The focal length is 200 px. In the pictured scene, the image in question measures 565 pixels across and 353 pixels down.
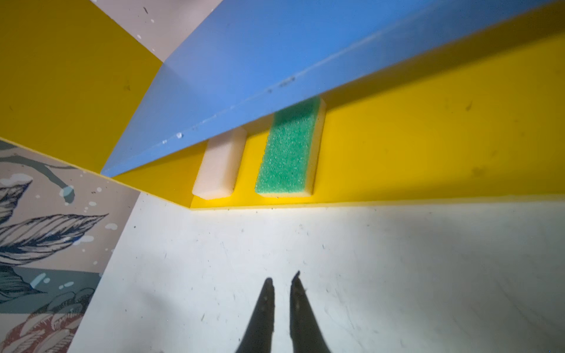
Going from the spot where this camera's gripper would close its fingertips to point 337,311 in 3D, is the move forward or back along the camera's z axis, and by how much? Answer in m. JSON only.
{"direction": "forward", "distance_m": 0.068}

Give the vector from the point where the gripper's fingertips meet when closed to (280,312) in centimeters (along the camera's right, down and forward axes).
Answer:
(0.0, 7.4, 9.6)

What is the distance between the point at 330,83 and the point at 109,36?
37.1 cm

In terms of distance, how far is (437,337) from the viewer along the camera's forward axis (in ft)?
0.408

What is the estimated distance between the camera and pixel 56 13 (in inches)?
9.60

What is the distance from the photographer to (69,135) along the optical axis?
9.40 inches

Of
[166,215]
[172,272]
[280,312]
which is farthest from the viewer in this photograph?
[166,215]

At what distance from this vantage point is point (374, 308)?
5.87 inches

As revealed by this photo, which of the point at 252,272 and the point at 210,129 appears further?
the point at 252,272

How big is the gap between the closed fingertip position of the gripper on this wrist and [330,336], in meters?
0.104

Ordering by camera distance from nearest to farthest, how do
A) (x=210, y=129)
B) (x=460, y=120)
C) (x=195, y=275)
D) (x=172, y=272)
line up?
1. (x=210, y=129)
2. (x=460, y=120)
3. (x=195, y=275)
4. (x=172, y=272)

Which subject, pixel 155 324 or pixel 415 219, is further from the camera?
pixel 155 324

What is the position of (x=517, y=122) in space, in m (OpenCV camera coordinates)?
(0.160, -0.033, 0.134)

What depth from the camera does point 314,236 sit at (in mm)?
202

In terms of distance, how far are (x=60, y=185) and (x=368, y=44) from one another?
0.737 m

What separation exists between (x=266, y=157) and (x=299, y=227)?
0.088m

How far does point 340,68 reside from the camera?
73mm

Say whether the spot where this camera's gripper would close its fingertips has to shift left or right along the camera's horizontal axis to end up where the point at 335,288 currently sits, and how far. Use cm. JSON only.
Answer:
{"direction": "right", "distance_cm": 4.7}

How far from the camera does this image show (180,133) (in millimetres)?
136

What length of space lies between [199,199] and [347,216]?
0.825ft

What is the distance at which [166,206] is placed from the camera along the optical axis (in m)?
0.436

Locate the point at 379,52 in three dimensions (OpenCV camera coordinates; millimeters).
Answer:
(32, -37, 65)

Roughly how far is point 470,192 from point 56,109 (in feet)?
1.355

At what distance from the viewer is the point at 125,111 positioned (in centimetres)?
29.0

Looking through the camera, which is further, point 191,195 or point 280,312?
point 191,195

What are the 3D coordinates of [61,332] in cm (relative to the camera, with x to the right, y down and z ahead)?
(-52.4, 35.3, 47.1)

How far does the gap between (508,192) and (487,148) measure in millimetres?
31
